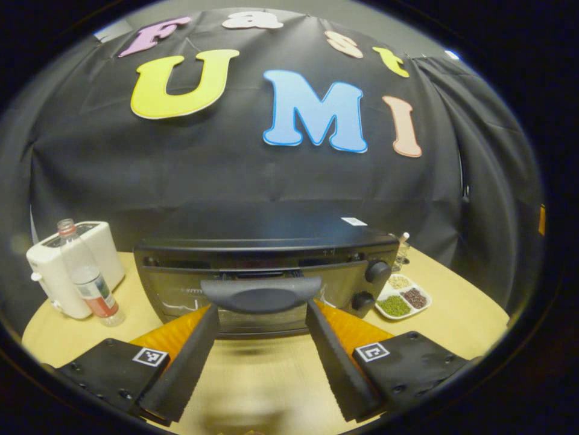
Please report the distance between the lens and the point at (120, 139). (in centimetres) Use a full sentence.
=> Looking through the camera, the point at (120, 139) is about 36 centimetres away.
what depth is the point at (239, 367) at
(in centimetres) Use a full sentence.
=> In this image, the depth of the point at (239, 367) is roughly 21 centimetres.
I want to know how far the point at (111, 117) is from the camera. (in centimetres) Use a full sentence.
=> The distance from the camera to the point at (111, 117) is 32 centimetres.
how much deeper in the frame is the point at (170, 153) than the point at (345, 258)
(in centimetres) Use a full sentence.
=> Compared with the point at (345, 258), the point at (170, 153) is farther from the lens by 20 centimetres.
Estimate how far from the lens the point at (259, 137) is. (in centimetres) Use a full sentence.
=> The estimated depth of the point at (259, 137) from the camera is 51 centimetres.
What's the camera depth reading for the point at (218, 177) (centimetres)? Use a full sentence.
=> The distance between the lens and the point at (218, 177) is 52 centimetres.
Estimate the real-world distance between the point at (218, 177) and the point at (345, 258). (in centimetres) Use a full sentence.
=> The straight-line distance between the point at (218, 177) and the point at (345, 258) is 43 centimetres.
